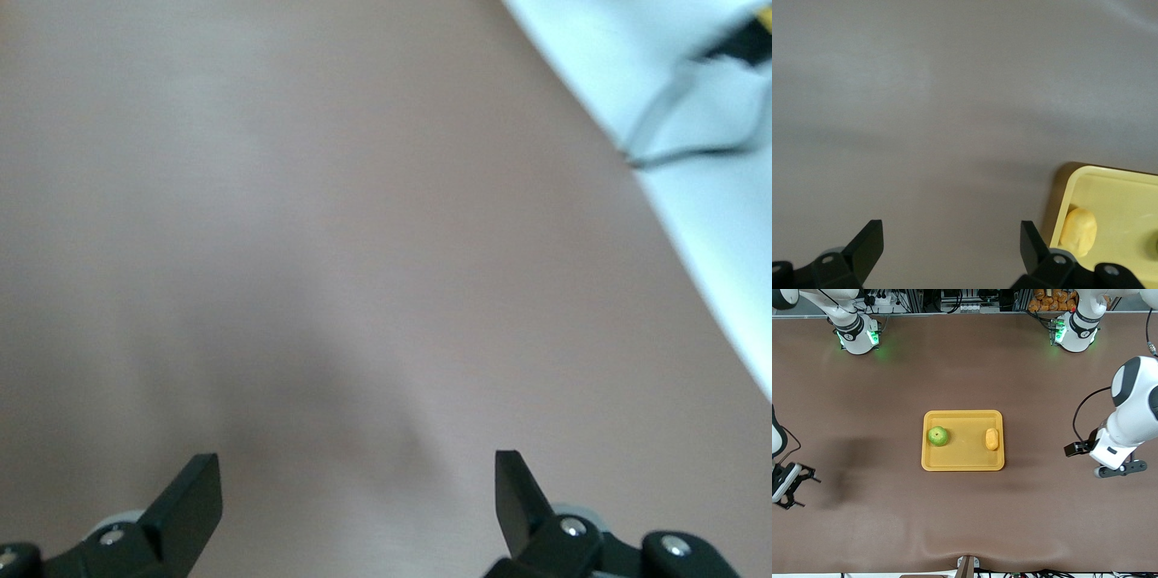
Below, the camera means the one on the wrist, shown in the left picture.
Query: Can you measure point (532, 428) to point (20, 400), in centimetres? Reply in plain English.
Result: The straight-line distance between point (532, 428) and point (20, 400) is 28.1 centimetres.
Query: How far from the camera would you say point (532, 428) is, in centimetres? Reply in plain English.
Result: The camera is separated from point (532, 428) by 27.0 centimetres.
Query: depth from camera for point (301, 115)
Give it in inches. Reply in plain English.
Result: In this image, the depth of point (301, 115) is roughly 12.6 inches.
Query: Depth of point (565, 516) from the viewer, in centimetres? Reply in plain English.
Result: The depth of point (565, 516) is 10.7 centimetres.
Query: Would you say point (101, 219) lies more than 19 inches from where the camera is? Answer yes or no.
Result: no
